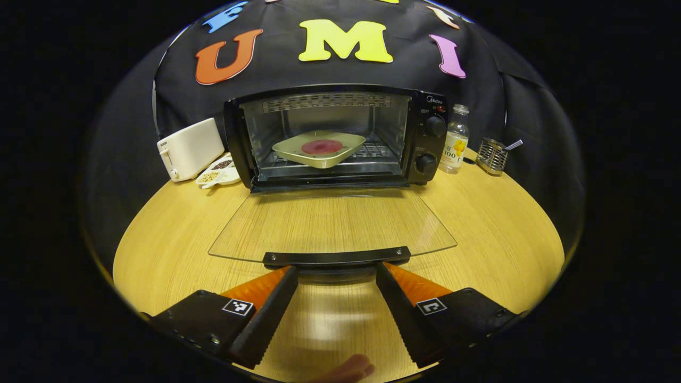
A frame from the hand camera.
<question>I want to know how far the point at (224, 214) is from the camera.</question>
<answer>0.237 m</answer>
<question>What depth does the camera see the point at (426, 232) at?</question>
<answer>0.204 m</answer>
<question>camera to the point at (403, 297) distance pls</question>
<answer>0.083 m</answer>
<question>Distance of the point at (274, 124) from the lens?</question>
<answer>0.318 m</answer>
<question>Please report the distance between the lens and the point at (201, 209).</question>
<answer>0.245 m</answer>
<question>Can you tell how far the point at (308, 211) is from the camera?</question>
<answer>0.243 m</answer>
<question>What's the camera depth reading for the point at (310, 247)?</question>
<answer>0.189 m</answer>
